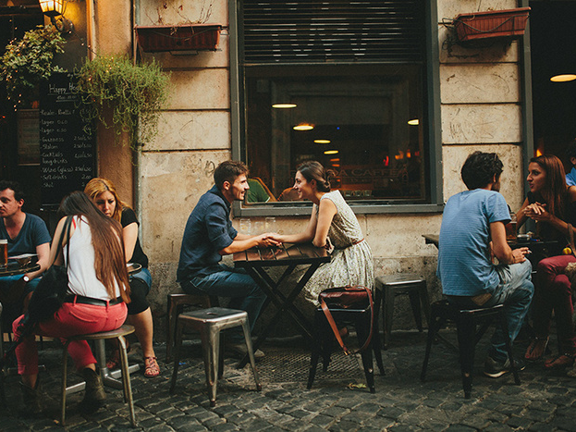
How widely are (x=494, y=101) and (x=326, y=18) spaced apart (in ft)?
6.80

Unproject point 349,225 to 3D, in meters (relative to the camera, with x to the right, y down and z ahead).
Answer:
(0.56, 0.08, 4.50)

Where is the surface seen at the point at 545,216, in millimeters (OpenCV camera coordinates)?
(2172, 0, 4234)

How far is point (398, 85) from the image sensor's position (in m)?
5.73

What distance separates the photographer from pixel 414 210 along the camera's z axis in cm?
545

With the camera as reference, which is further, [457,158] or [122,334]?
[457,158]

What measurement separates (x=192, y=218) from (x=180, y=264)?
16.6 inches

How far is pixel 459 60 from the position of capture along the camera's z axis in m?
5.49

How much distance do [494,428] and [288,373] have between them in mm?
1654

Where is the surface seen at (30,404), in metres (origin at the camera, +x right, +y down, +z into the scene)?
(-1.71, 1.26, 3.29)

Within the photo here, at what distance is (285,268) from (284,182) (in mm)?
1057

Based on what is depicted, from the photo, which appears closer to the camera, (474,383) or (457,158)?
(474,383)

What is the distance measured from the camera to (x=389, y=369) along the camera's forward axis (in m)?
4.11

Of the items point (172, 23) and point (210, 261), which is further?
point (172, 23)

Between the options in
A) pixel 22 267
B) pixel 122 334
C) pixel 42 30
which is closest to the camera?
pixel 122 334

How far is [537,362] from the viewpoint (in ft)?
13.5

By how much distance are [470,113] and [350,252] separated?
7.46ft

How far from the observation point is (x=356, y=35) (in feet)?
18.6

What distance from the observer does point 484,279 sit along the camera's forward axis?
3.60 meters

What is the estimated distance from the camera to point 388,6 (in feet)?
18.6

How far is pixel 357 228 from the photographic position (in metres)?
4.55

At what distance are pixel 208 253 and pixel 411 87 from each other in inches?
121

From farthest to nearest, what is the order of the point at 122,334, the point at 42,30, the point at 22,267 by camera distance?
the point at 42,30 > the point at 22,267 > the point at 122,334
